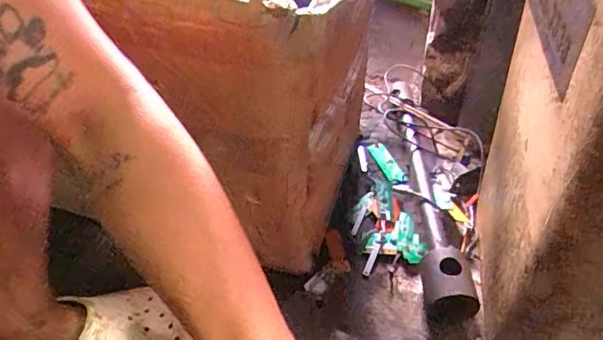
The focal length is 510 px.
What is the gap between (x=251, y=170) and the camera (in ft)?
1.647

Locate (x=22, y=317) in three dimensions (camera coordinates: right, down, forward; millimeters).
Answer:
(-258, 136, 476)

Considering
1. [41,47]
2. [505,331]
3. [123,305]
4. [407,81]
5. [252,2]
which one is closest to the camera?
[41,47]

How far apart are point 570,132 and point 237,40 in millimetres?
251

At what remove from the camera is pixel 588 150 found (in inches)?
13.54

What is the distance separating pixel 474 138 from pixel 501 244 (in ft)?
0.836

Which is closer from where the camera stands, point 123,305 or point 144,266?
point 144,266

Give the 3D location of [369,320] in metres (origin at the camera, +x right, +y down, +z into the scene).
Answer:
(0.080, 0.177, 0.604)

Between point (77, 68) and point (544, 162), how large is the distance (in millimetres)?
342

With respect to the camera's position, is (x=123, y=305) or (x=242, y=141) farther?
(x=123, y=305)

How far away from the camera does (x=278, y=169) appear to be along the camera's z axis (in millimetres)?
499

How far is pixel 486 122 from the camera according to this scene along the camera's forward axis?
2.927 feet

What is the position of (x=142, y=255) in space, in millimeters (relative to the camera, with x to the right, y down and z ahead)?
(-104, 56, 337)

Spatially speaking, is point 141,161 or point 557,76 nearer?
point 141,161

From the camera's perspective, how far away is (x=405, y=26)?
36.00 inches

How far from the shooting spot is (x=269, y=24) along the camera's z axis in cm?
38.0

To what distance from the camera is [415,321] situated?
0.600 metres

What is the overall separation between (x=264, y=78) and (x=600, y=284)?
29.4cm

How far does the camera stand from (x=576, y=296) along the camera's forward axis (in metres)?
0.390

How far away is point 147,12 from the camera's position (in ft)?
1.335

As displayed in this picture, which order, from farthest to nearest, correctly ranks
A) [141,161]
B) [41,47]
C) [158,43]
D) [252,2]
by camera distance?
1. [158,43]
2. [252,2]
3. [141,161]
4. [41,47]

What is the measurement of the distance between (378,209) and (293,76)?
0.357 meters

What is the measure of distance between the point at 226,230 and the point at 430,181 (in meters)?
0.497
